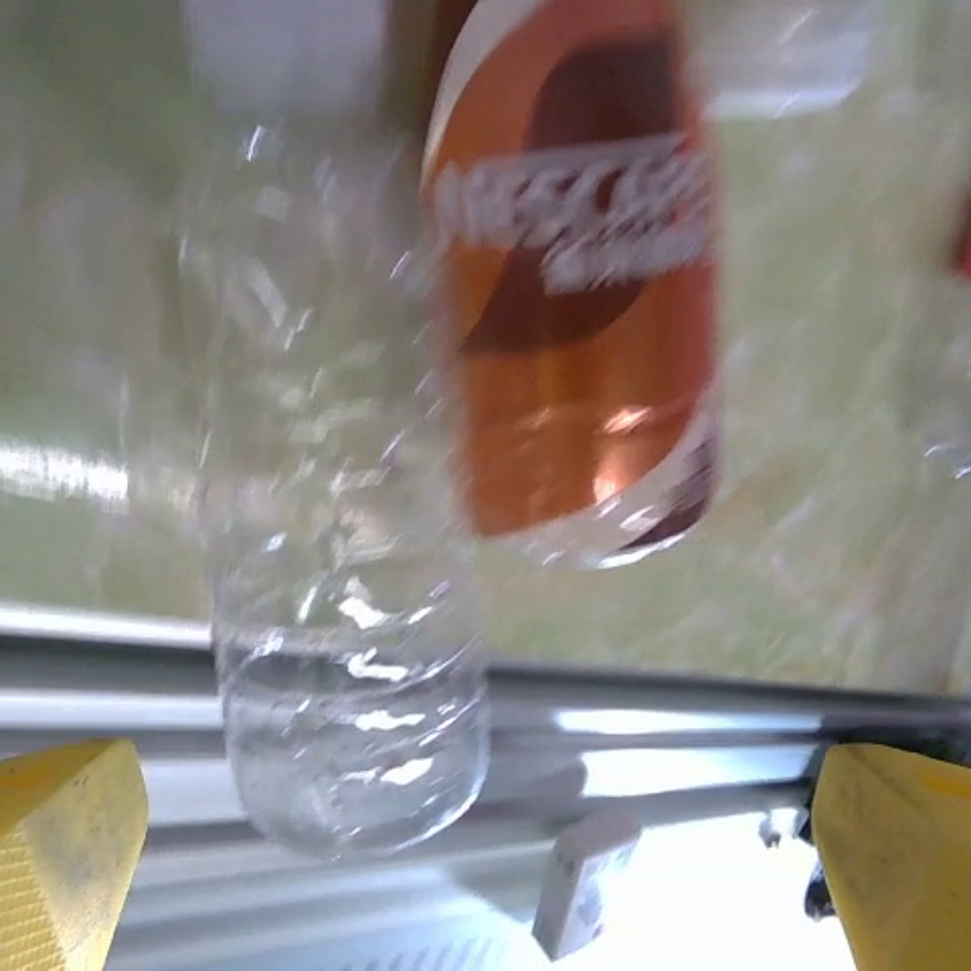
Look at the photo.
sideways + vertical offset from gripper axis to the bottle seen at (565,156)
Move the gripper 1.3 centimetres right and 5.6 centimetres up.

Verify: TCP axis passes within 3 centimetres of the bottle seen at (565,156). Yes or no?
no

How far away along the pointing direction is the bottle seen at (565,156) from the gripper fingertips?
7.1 centimetres from the fingertips.

